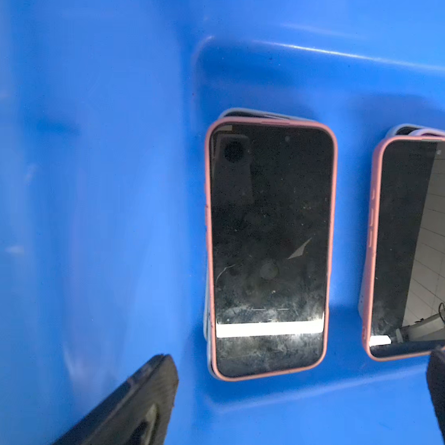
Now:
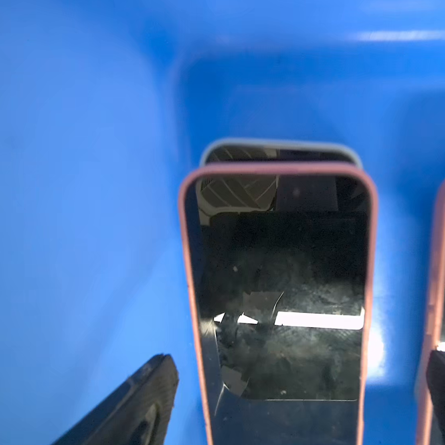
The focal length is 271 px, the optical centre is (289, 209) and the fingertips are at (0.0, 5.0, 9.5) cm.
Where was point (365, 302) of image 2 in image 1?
[329, 219]
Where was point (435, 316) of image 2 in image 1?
[373, 233]
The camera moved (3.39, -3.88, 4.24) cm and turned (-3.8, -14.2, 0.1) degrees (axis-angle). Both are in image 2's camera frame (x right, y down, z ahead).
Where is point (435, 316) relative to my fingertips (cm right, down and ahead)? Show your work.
Match in image 1: (373, 233)
Lens distortion: small
With the camera's turn undone = (373, 233) rotated by (3.8, 14.2, -0.1) degrees = (454, 216)
Disparity in y = 216 - 316 = -100 px
Pixels from centre = 216 - 209 = 7 px
Depth = (focal length * move down - pixels from centre * move ahead) / disparity = (271 * (-3.88) - 7 * 4.24) / (-100) = (-1051.48 - 29.68) / (-100) = -1081.16 / (-100) = 10.8 cm
Right of the camera ~ 5.8 cm
Down from the camera ~ 4.0 cm
From the fingertips = (right, down, depth) - fingertips = (5.8, 4.0, 10.8) - (0.0, 5.0, 9.5) = (5.8, -1.0, 1.3) cm
Between the fingers? no
